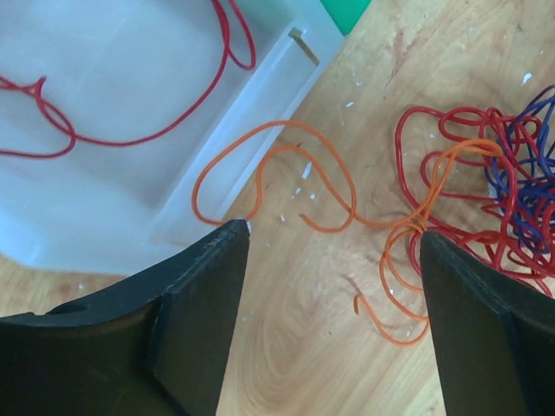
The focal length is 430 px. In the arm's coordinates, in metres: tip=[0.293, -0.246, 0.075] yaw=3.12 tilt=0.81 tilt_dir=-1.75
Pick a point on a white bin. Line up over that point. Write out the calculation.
White bin: at (106, 29)
Where the gripper would land: (314, 209)
Error right in the picture ≈ -0.093 m
Error up in the picture ≈ 0.080 m
Picture right, in the arm's axes = (cos(yaw), sin(yaw)) = (cos(3.12), sin(3.12)) = (-1.000, 0.022)
Picture up, in the arm's axes = (-sin(yaw), cos(yaw)) = (-0.022, -1.000)
Move = error right × picture right + error up × picture up = -0.093 × (-1.000, 0.022) + 0.080 × (-0.022, -1.000) = (0.091, -0.082) m
New position = tip + move = (0.293, -0.246) + (0.091, -0.082) = (0.384, -0.328) m
Distance to move = √(0.091² + (-0.082)²) = 0.122 m
Lined up before the move (within 0.02 m)? 0.122 ≥ 0.02, so no
